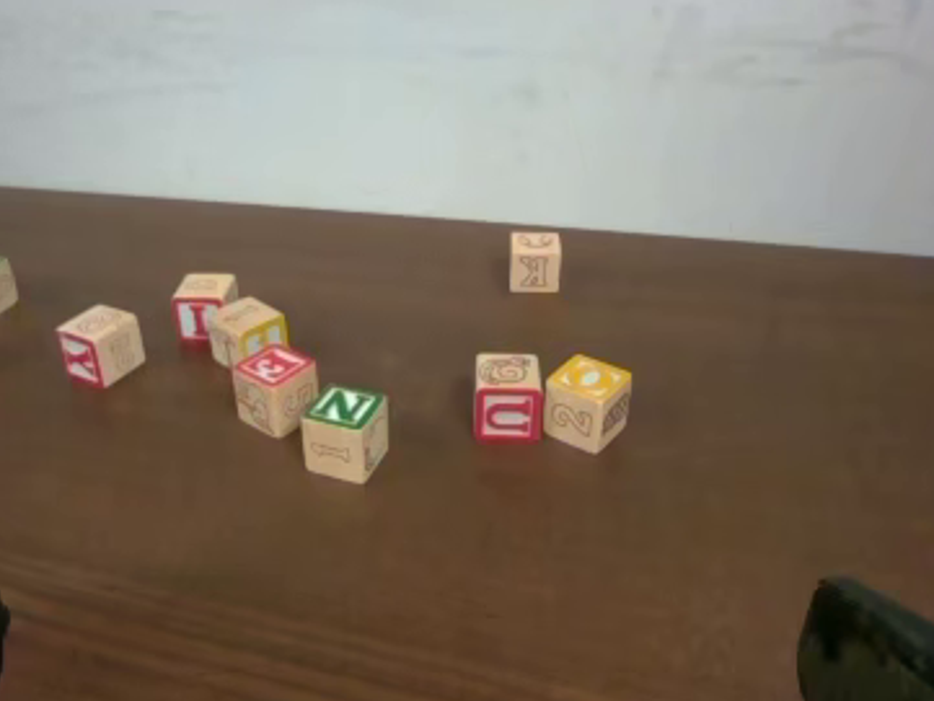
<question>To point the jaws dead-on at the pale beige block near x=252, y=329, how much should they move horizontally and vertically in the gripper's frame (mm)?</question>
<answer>Left 78 mm, then down 124 mm</answer>
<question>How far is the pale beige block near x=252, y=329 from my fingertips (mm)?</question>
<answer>358 mm</answer>
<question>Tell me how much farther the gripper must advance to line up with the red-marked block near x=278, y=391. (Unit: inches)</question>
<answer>10.7 in</answer>
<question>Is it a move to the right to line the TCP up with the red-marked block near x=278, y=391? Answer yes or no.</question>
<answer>No</answer>
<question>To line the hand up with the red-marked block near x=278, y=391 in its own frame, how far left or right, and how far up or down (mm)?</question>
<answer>Left 58 mm, then down 130 mm</answer>
